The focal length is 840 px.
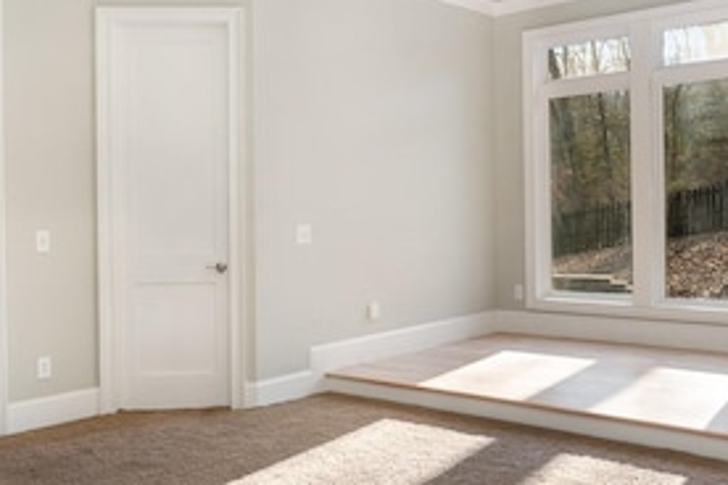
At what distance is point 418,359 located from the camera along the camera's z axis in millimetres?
6079

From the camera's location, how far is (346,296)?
19.4 feet

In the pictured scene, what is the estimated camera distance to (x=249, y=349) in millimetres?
5264

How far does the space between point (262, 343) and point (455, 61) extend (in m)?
3.02

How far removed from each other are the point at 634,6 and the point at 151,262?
4.16 metres

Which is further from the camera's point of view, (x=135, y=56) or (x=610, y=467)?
(x=135, y=56)

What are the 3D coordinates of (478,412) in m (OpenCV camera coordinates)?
(0.68, 1.01, 4.92)

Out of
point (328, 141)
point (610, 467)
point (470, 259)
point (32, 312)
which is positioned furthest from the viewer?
point (470, 259)

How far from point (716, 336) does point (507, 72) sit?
110 inches

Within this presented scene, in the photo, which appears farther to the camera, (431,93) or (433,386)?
(431,93)

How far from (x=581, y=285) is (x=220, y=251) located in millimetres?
3251

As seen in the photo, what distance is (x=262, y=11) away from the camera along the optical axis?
208 inches

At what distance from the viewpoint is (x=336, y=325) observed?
5.83m

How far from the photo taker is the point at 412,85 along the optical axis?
649 centimetres

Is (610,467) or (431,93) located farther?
(431,93)

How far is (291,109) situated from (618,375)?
2.74 meters

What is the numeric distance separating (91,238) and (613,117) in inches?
164

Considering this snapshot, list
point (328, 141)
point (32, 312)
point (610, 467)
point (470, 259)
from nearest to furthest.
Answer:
point (610, 467), point (32, 312), point (328, 141), point (470, 259)

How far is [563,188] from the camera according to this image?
707 cm

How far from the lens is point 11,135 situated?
4.76 metres

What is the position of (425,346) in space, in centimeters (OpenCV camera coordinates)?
(49, 82, 654)

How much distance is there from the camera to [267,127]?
533cm

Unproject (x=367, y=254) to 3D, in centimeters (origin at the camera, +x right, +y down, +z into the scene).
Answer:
(3, 9, 607)
